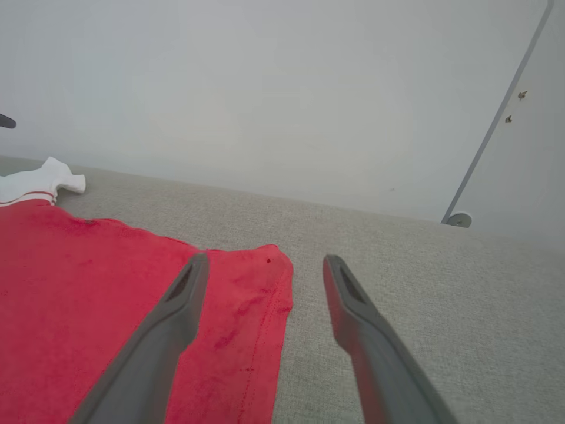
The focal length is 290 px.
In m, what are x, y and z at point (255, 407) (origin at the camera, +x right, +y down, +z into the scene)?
(-0.016, 0.112, 0.165)

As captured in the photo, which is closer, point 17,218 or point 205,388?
point 205,388

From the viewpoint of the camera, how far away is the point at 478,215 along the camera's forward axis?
0.57m

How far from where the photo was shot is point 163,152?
0.55 metres

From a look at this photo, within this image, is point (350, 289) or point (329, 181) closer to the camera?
point (350, 289)

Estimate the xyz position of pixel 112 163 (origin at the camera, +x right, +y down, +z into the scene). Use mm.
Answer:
(-351, -100, 576)

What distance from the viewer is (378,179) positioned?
0.51 m

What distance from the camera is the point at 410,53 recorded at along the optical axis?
397 millimetres

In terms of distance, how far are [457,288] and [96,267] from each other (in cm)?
30.9

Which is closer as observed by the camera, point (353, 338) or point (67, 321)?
point (353, 338)

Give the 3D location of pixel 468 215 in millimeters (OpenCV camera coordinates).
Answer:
(350, 6, 569)

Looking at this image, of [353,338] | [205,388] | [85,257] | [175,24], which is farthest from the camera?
[175,24]

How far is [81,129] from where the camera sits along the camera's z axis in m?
0.55

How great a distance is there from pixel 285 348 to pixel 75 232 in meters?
0.22

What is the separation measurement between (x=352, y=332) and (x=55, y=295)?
0.764ft

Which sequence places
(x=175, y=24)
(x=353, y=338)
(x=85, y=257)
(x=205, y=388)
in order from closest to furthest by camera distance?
(x=353, y=338) → (x=205, y=388) → (x=85, y=257) → (x=175, y=24)

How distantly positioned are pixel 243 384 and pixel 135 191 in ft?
0.88

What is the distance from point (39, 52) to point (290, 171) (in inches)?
19.43

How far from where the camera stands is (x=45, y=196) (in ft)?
0.98

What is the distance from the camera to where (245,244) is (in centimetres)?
27.7

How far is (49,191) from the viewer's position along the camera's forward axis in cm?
30.5

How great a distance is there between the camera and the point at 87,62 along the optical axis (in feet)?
1.53

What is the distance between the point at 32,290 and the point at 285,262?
201 millimetres
